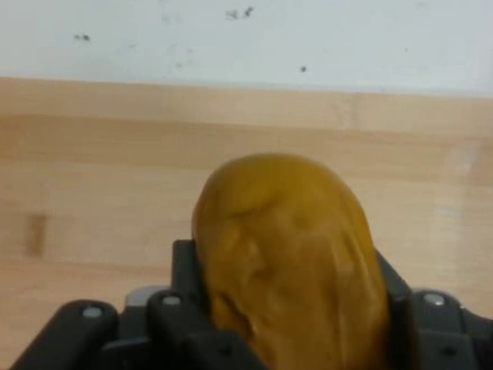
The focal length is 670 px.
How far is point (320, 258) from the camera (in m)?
0.142
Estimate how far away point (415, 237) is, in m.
0.301
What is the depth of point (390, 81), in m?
0.326
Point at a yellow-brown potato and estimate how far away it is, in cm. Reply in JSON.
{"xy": [290, 266], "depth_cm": 14.2}
